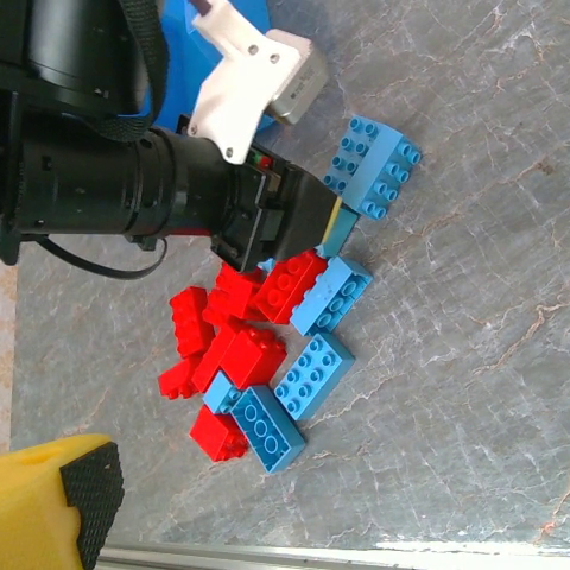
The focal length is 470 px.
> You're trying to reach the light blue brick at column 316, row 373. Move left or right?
left
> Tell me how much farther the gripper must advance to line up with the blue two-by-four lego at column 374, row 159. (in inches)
10.7
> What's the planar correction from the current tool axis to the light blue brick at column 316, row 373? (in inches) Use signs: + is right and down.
(-0.9, 5.5)
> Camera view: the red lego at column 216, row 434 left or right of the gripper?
left
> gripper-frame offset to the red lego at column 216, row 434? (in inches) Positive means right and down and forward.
(-4.3, 8.2, 8.7)
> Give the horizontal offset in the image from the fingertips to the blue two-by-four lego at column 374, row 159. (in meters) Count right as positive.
0.020
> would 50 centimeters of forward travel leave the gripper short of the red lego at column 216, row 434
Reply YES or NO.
NO
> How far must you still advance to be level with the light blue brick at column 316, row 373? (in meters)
0.212
